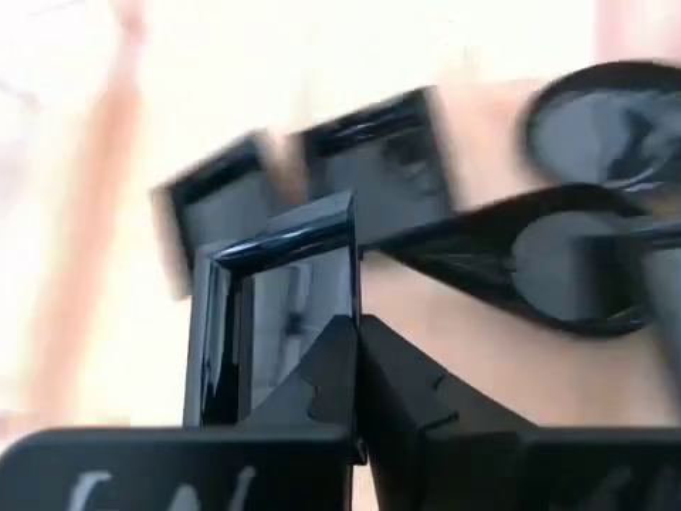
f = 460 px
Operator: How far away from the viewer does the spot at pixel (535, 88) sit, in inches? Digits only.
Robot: 7.2
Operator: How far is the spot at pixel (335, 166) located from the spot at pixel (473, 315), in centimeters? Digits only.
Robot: 8.4
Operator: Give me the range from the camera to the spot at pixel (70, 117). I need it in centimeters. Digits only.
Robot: 28.5
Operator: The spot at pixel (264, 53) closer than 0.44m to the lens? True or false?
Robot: True
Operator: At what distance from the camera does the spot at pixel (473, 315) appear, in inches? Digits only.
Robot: 6.7
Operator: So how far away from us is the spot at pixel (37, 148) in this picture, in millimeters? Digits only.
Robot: 289
